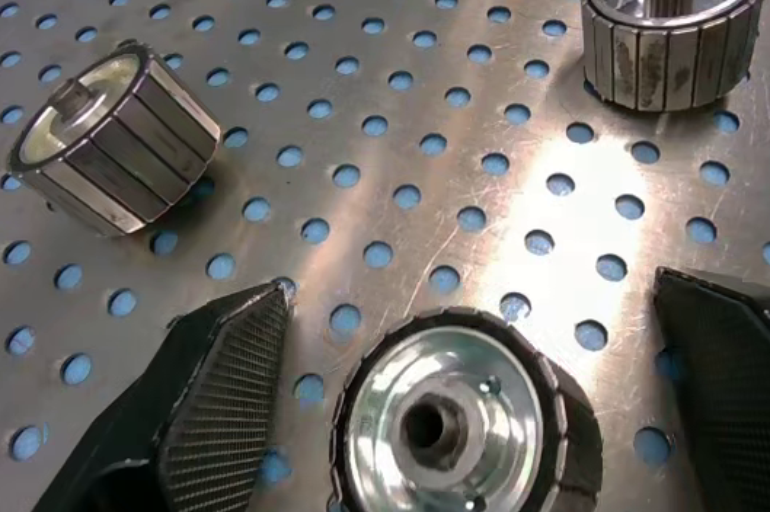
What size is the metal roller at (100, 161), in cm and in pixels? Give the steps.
Actual span: about 3.6 cm
Endpoints: (56, 206), (180, 83)
Span in the image = sqrt((180 - 56)^2 + (206 - 83)^2) = 175 px
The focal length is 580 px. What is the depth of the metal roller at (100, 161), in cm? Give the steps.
Distance = focal length * actual span / span in the image = 580 * 3.6 / 175 = 11.9 cm
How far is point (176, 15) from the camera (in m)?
0.17
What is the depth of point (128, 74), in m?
0.12
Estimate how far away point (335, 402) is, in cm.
10.5
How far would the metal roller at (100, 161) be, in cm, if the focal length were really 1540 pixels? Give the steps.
Distance = focal length * actual span / span in the image = 1540 * 3.6 / 175 = 31.7 cm
